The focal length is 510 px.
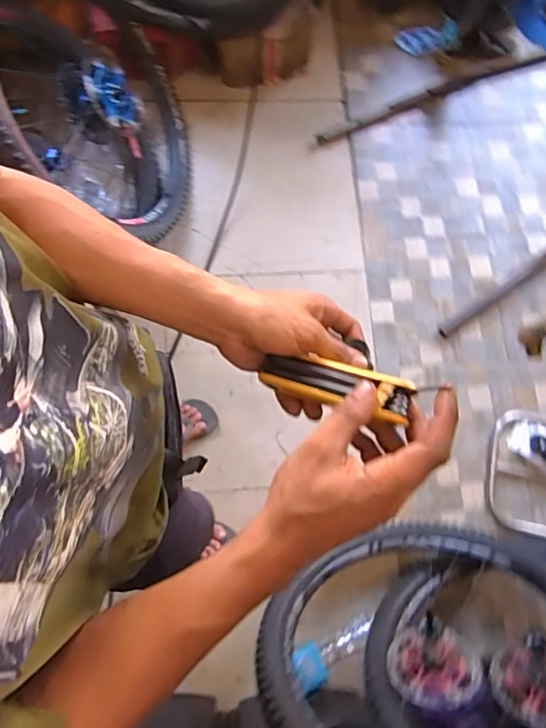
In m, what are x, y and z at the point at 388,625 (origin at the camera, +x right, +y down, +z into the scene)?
(0.261, 0.574, 1.220)

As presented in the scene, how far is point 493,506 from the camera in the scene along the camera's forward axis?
1.44 meters

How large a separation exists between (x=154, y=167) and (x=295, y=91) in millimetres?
541

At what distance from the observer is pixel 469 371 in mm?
1514

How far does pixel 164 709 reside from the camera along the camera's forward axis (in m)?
1.26

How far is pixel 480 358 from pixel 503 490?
365mm

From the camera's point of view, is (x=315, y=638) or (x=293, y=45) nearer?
(x=315, y=638)

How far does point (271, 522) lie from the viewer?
356mm

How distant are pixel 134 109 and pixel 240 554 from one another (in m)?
1.22

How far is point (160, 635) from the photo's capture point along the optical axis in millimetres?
363

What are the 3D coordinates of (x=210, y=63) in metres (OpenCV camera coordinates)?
(-0.196, -0.940, 1.483)

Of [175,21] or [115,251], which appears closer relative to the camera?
[115,251]

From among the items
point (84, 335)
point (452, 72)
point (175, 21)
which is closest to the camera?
point (84, 335)

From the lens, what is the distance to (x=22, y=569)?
0.871 ft

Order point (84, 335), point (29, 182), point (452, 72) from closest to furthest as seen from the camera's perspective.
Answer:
point (84, 335), point (29, 182), point (452, 72)

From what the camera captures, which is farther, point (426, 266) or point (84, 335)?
point (426, 266)

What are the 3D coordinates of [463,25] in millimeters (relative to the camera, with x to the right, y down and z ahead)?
(624, -1109, 1530)

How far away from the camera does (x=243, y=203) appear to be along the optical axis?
5.213ft

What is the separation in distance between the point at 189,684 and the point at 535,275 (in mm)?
1466

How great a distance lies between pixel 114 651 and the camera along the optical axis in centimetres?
37.3

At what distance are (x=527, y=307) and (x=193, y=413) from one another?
1047 millimetres

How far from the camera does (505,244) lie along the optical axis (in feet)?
5.18

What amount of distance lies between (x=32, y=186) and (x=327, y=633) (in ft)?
4.14
